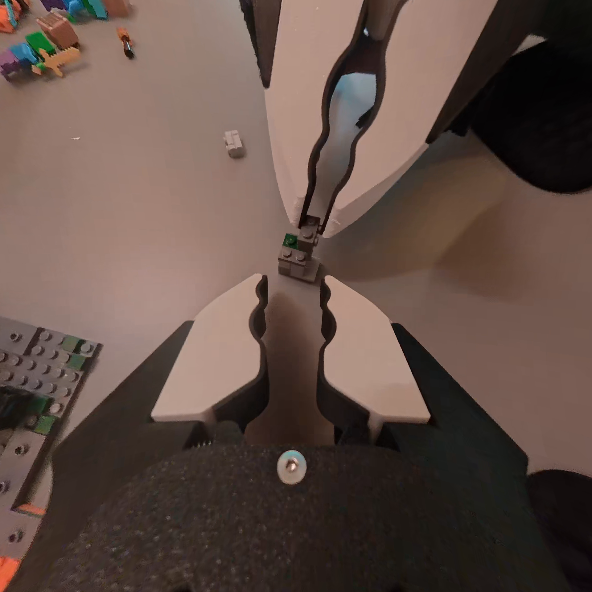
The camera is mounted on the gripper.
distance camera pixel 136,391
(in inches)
3

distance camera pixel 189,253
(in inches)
6

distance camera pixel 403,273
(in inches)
7

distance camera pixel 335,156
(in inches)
8

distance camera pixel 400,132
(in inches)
4

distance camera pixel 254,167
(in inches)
7

